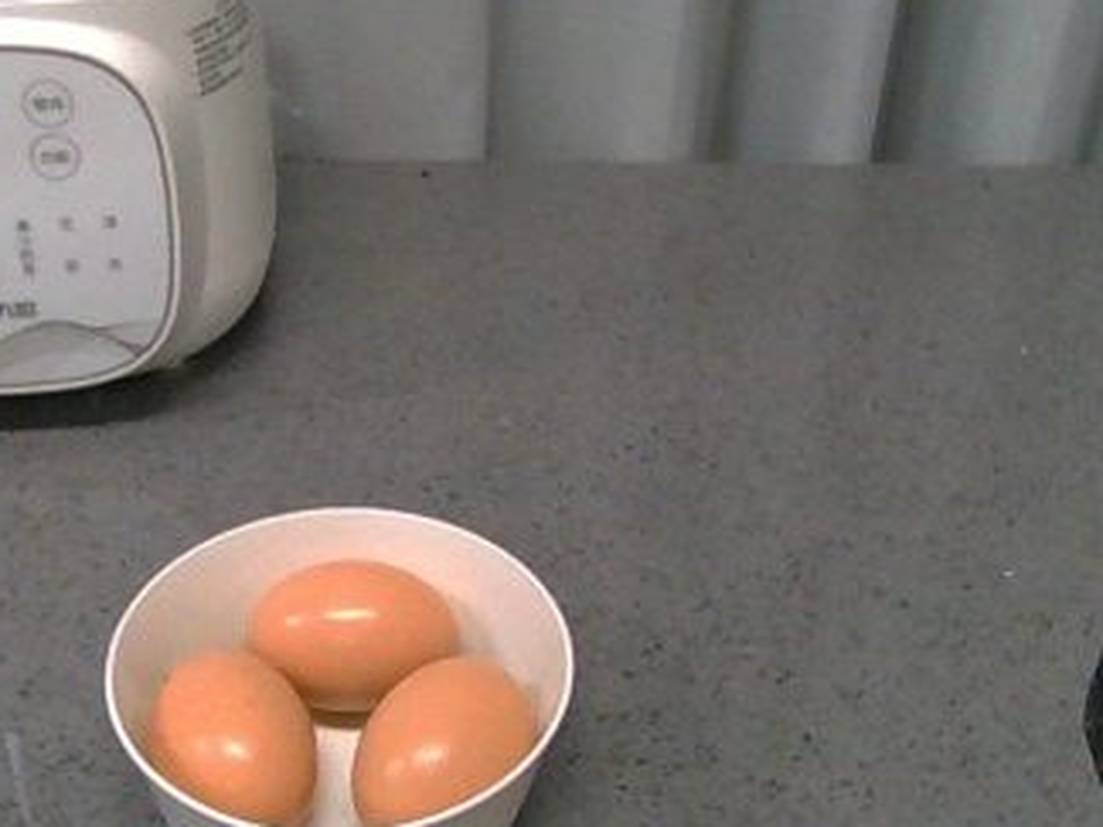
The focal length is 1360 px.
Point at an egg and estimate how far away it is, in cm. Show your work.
Pixel: (451, 730)
Opposite edges: (352, 785), (521, 690)
Span in pixels = √((521 − 352)² + (785 − 690)²) = 194 px
Physical span ≈ 4.8 cm
Depth = focal length × physical span / span in pixels = 1360 × 4.8 / 194 = 33.6 cm
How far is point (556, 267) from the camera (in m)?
0.643
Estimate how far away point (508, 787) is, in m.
0.316
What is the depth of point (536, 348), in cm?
57.4
